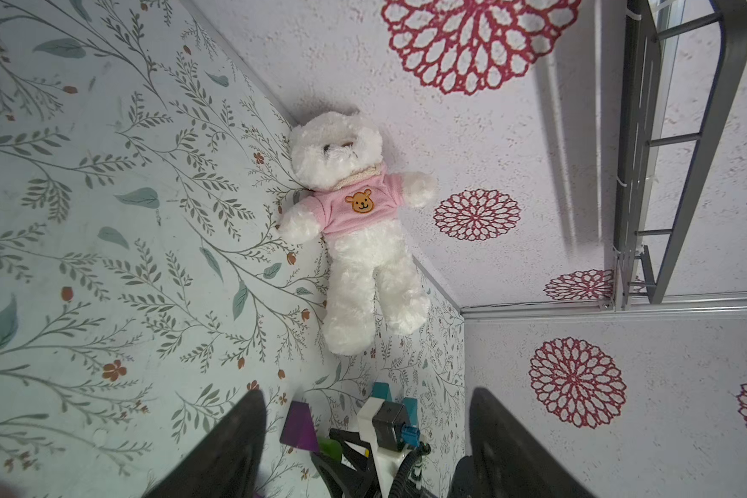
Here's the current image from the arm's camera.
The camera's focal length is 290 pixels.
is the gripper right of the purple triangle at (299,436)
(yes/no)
yes
